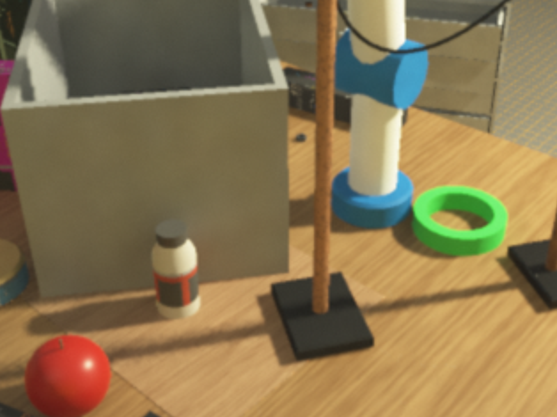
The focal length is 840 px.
Would you say the point at [201, 77] is behind the point at [382, 70], depth-wise, from the camera's view?

yes

How much is the distance from the point at [382, 70] to the point at [263, 259]? Give it in centimetres. Leave out the unit.

23.2

depth of the point at [428, 176] relative to the point at [119, 158], how much more
Give it in centimetres. Leave out the unit.

26.3

Determine the distance from the point at [217, 59] to the point at [201, 77]. Give it in centimetres. Leave out the unit.

3.4

How far does the camera sit from the point at [199, 102]? Give it in centimetres. Leave out the unit.

77.2

